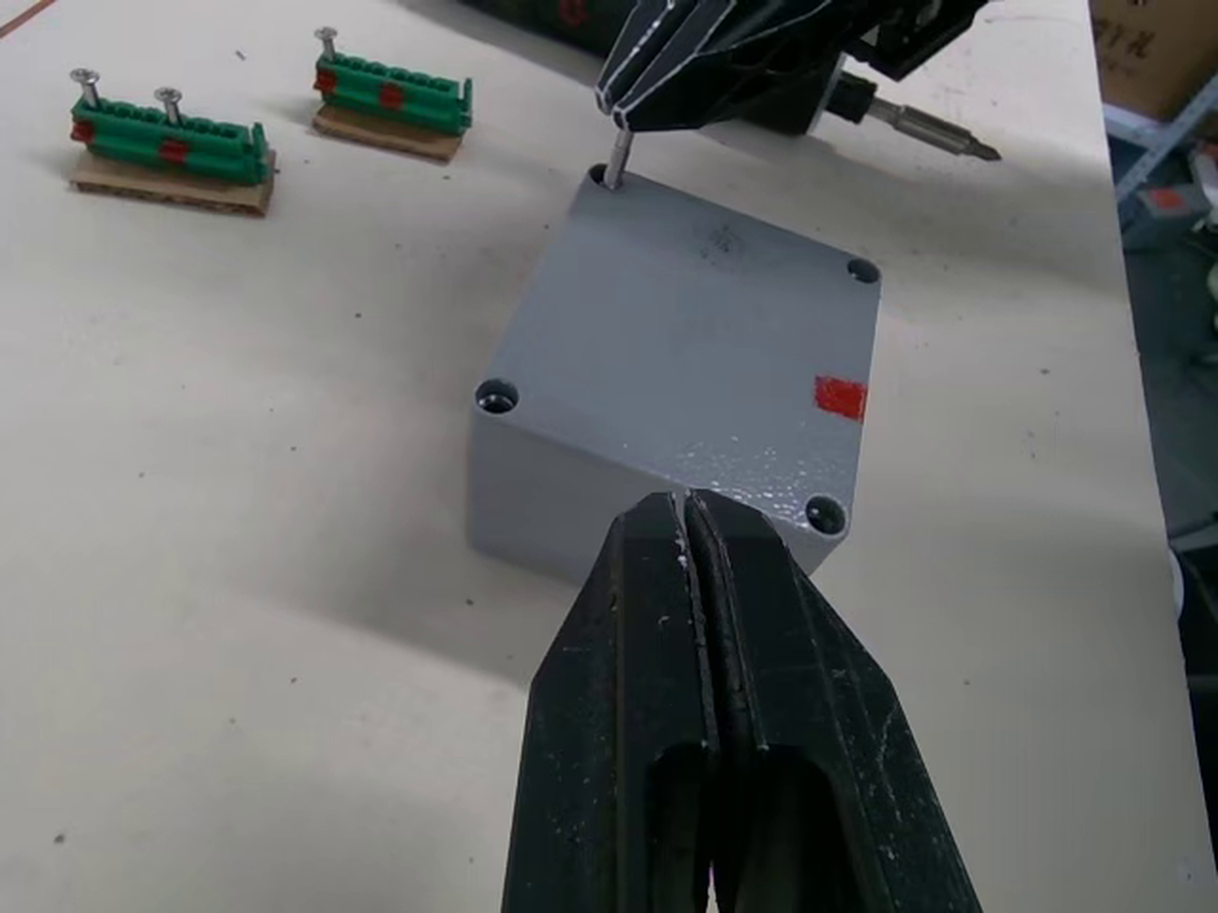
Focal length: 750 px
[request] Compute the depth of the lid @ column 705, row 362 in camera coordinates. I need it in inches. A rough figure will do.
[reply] 6 inches from the camera.
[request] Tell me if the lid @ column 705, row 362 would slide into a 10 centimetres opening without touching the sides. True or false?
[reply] true
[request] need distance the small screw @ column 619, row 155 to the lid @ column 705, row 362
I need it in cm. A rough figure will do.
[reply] Close to 5 centimetres.
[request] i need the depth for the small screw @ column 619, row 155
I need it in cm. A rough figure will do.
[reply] It's roughly 16 centimetres from the lens.
